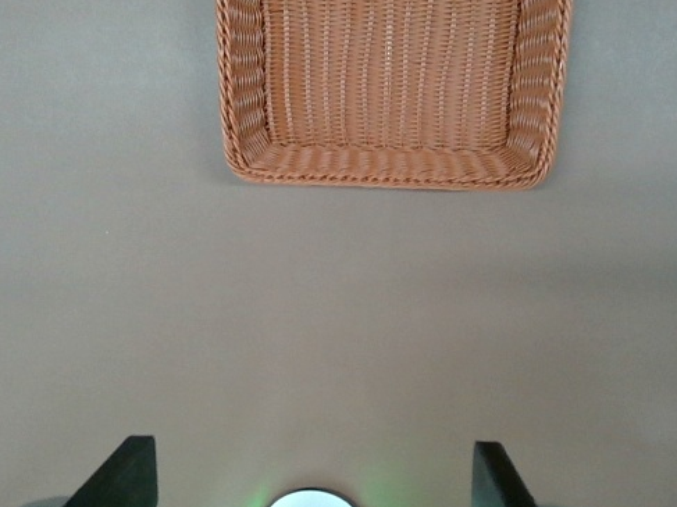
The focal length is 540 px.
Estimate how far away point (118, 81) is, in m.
0.606
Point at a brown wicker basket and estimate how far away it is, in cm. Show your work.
Pixel: (392, 56)
Endpoints: (220, 58), (565, 58)
Size in pixels = 565 - 220 = 345 px
Physical size: about 34.2 cm
Distance = focal length * physical size / size in pixels = 540 * 34.2 / 345 = 53.5 cm
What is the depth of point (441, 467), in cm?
74.0
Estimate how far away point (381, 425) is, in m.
0.724
